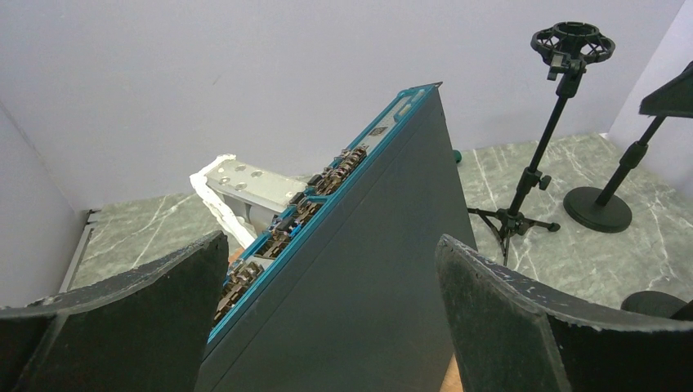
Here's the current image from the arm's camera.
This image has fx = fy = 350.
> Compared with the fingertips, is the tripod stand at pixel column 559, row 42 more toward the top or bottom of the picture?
top
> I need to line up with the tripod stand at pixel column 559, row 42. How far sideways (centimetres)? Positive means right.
26.8
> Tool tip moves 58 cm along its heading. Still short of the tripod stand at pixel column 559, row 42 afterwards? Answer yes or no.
no
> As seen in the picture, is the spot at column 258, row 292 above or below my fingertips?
below
